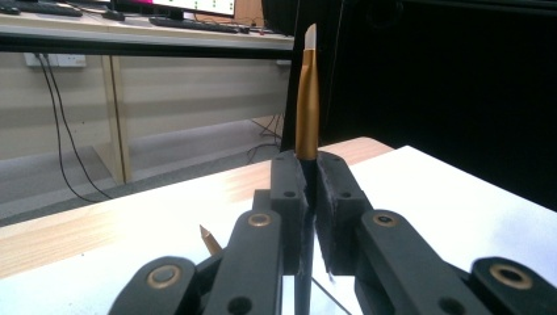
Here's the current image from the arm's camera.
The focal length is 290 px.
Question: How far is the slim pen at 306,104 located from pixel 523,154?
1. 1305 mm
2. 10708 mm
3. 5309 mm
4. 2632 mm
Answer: 1.

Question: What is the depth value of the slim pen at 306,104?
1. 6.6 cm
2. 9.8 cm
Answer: 2.

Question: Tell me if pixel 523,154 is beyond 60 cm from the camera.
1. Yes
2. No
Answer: 1.

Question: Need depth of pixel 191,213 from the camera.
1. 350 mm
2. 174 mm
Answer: 1.

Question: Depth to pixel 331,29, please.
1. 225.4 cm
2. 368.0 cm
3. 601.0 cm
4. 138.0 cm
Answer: 4.

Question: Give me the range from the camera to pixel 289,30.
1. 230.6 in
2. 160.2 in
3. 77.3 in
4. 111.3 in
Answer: 3.

